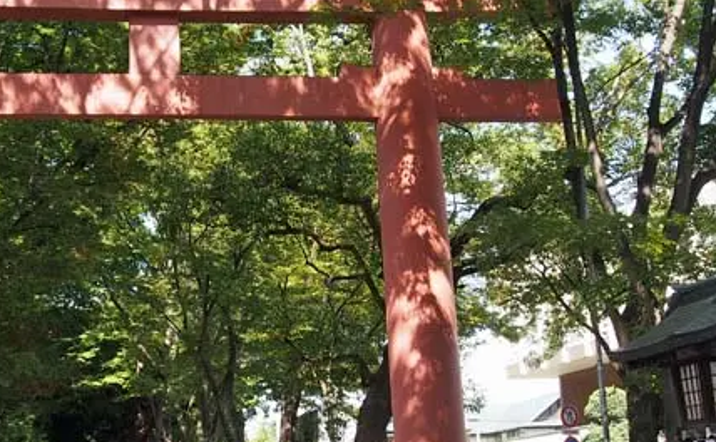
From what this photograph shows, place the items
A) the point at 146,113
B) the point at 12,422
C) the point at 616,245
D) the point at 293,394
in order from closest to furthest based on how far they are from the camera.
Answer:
the point at 616,245 < the point at 146,113 < the point at 293,394 < the point at 12,422

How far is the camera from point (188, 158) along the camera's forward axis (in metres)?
23.9

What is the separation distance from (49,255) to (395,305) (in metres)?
7.99

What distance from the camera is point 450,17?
1810cm

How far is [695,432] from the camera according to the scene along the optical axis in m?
11.0

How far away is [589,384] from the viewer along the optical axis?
4511 centimetres

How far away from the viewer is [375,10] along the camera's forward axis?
1740 cm

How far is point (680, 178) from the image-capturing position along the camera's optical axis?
1543cm

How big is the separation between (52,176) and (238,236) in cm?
631

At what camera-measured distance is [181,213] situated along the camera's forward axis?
24.4 meters

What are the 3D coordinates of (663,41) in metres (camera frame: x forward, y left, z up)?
(16.33, -3.82, 2.27)

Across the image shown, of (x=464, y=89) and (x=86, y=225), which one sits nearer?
(x=464, y=89)

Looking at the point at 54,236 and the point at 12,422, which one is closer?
the point at 54,236

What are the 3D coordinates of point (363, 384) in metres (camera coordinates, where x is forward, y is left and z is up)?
(26.92, -0.11, -3.44)

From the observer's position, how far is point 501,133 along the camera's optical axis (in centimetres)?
2541

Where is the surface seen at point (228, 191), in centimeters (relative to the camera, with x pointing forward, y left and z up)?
(2155, 222, 50)

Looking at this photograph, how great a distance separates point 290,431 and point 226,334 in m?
2.69

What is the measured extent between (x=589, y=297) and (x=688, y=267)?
1508 millimetres

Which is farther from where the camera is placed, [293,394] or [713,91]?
[293,394]

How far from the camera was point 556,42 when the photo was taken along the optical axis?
16.0m

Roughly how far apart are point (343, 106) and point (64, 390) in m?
28.6

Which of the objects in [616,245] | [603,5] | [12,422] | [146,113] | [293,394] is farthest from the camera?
[12,422]

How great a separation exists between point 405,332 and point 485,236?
173 cm
